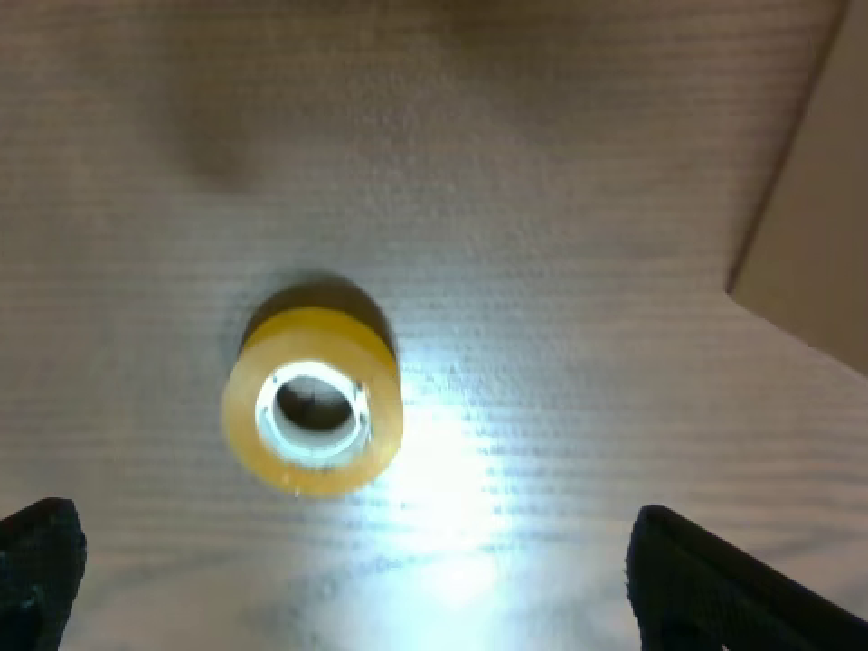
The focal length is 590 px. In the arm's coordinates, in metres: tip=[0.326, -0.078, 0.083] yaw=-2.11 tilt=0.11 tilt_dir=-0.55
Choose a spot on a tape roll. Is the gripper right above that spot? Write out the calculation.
Tape roll: at (315, 344)
Where the gripper would land: (347, 356)
Offset right in the picture ~ -0.009 m
Offset up in the picture ~ 0.003 m
Picture right, in the arm's axes = (cos(yaw), sin(yaw)) = (cos(-2.11), sin(-2.11)) = (-0.513, -0.858)
Picture up, in the arm's axes = (-sin(yaw), cos(yaw)) = (0.858, -0.513)
Move = offset right * picture right + offset up * picture up = -0.009 * (-0.513, -0.858) + 0.003 * (0.858, -0.513) = (0.007, 0.006) m
New position = tip + move = (0.326, -0.078) + (0.007, 0.006) = (0.333, -0.072) m
Length of the move = sqrt(0.007**2 + 0.006**2) = 0.009 m
Lined up (within 0.02 m)? 0.009 < 0.02, so yes
